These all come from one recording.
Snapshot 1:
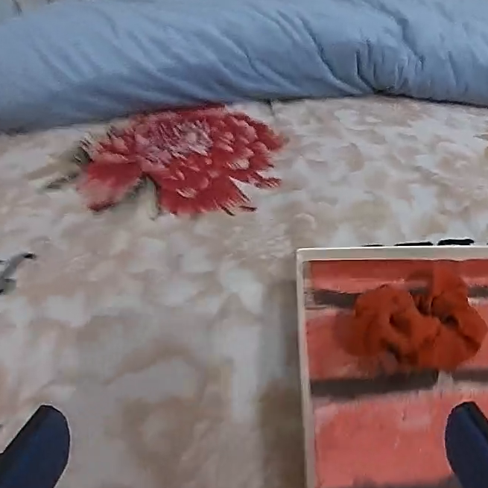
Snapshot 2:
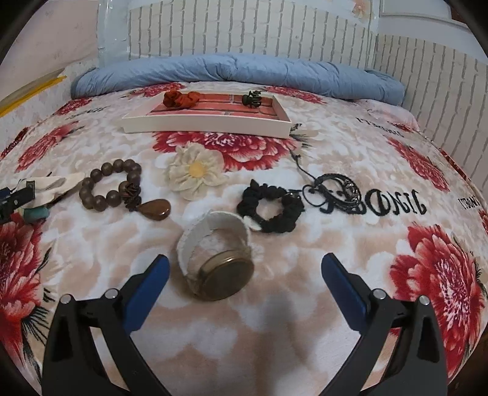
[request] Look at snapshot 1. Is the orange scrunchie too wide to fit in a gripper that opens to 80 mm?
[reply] Nope.
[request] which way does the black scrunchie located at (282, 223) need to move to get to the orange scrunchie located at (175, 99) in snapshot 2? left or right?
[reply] left
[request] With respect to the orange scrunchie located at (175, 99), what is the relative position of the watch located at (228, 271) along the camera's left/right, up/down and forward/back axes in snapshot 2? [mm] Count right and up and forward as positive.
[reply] 162, -294, -288
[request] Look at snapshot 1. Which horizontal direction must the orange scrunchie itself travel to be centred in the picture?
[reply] left
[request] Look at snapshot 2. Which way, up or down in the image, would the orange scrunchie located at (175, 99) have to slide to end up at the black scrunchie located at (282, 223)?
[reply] down
